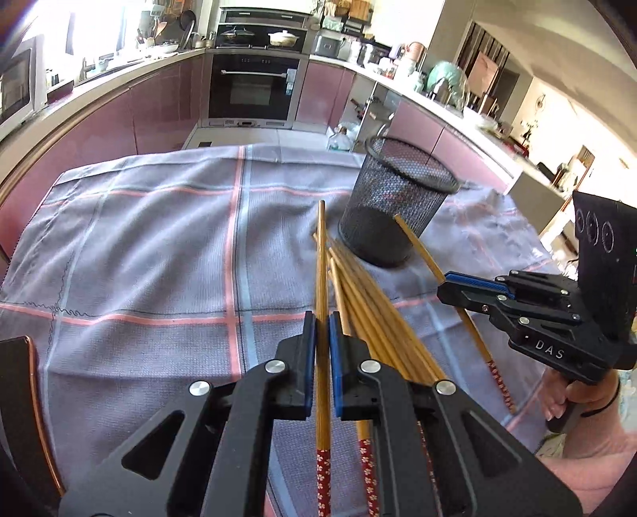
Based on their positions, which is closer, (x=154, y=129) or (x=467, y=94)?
(x=154, y=129)

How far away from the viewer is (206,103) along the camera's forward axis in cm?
170.3

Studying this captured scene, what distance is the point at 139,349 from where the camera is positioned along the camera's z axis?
0.400 ft

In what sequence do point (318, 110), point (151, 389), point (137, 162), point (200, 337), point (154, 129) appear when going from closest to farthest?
point (151, 389) < point (200, 337) < point (137, 162) < point (154, 129) < point (318, 110)

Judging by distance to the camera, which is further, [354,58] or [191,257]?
[354,58]

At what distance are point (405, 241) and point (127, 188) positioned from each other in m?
0.303

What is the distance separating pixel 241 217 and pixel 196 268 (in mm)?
69

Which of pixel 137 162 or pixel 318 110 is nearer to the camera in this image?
pixel 137 162

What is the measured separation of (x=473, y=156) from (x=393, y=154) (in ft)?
2.491

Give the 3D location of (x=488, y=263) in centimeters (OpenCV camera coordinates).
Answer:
(23.3, 0.9, 28.3)

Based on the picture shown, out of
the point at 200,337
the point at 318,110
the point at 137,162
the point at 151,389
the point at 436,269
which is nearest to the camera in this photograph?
the point at 151,389

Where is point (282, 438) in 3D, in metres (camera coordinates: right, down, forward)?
(-0.023, 0.110, 0.116)

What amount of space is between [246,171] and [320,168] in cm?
9.9

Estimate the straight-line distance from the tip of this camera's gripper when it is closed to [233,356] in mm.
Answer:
65

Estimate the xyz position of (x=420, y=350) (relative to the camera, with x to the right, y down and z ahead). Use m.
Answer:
(0.076, 0.072, 0.168)

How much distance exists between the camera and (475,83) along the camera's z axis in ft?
7.687

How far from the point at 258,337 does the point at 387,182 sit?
0.146m

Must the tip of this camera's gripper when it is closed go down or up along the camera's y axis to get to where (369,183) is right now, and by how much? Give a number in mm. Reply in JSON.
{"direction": "up", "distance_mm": 94}

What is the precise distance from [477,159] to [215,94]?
2107 millimetres

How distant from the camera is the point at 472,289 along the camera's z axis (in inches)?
5.80

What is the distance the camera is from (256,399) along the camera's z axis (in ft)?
0.205

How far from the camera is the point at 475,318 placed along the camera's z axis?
0.213 meters

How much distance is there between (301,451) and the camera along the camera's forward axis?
0.371ft

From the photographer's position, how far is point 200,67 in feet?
4.580

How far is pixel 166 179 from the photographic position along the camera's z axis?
229 millimetres

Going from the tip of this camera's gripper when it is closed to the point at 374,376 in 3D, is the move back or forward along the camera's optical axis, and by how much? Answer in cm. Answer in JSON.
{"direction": "back", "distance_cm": 5.7}

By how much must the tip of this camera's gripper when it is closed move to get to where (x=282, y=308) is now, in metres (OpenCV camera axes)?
(-0.028, 0.003, 0.045)
